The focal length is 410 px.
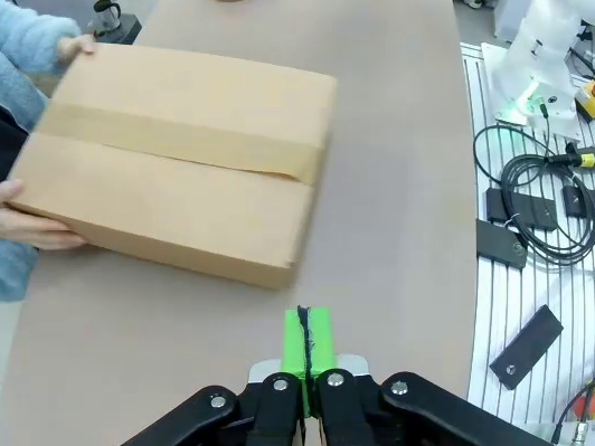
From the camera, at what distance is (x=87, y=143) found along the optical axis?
1.384ft

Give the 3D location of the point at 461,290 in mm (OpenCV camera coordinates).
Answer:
(208, 85, 480)

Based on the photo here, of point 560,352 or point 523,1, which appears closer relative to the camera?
point 560,352

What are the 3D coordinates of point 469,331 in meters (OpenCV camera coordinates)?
(0.213, 0.134, 0.459)

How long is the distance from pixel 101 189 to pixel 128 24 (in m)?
1.33

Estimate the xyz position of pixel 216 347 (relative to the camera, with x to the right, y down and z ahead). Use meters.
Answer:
(-0.094, 0.146, 0.455)

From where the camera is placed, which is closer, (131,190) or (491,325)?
(131,190)

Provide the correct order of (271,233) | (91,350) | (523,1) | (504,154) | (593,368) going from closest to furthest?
(271,233) < (91,350) < (593,368) < (504,154) < (523,1)

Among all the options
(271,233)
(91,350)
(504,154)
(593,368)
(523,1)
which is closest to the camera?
(271,233)

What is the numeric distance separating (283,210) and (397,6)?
1.769ft

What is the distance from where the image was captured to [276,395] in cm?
10.1

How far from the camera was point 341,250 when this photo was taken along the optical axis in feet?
1.64

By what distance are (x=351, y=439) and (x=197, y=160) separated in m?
0.38

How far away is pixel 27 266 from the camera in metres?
0.53

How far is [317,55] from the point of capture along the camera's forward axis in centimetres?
63.3

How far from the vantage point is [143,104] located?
447 millimetres

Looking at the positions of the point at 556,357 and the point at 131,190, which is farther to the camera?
the point at 556,357

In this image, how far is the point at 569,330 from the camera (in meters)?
0.59

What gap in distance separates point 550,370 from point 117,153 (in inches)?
28.86

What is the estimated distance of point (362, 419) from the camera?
0.09 m

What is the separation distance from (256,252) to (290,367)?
0.28 meters

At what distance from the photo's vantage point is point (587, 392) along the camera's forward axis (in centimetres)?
50.0

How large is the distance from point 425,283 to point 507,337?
0.25 m
